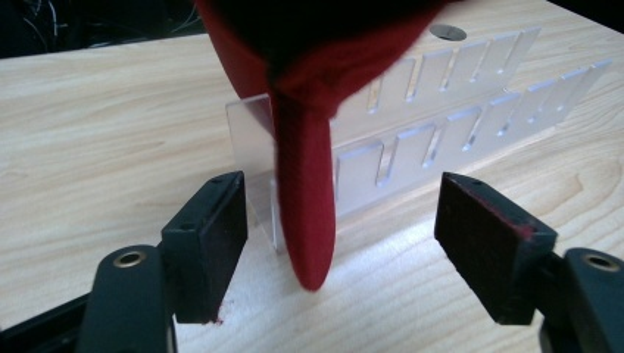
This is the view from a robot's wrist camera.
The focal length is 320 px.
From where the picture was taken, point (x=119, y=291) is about 5.7 cm away.
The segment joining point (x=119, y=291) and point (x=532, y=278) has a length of 8.5 cm.
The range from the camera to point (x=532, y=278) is 7.1 cm.
